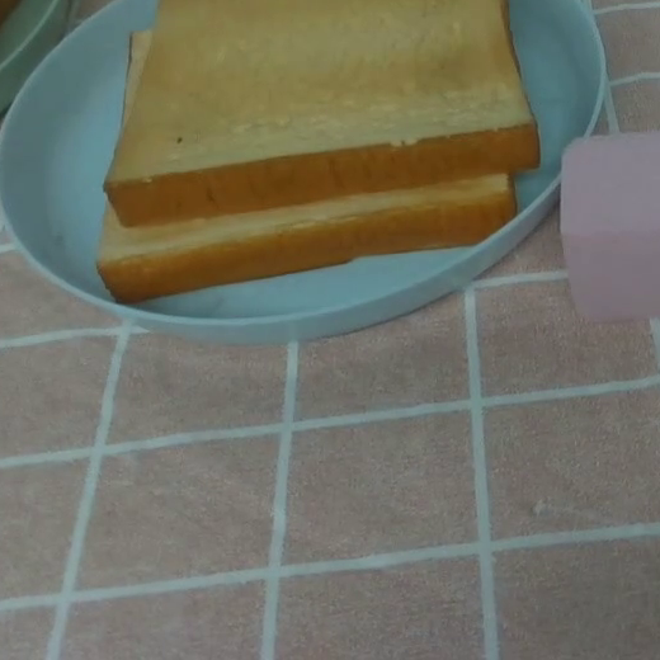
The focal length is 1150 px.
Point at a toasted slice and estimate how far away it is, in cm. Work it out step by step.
Location: (328, 90)
Opposite edges: (133, 97), (511, 41)
Apparent span = √((511 - 133)² + (97 - 41)²) = 382 px
True span ≈ 12.4 cm
Depth = focal length · true span / apparent span = 1150 · 12.4 / 382 = 37.3 cm
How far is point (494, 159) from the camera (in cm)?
35.2
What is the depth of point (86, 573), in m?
0.31
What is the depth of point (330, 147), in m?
0.34
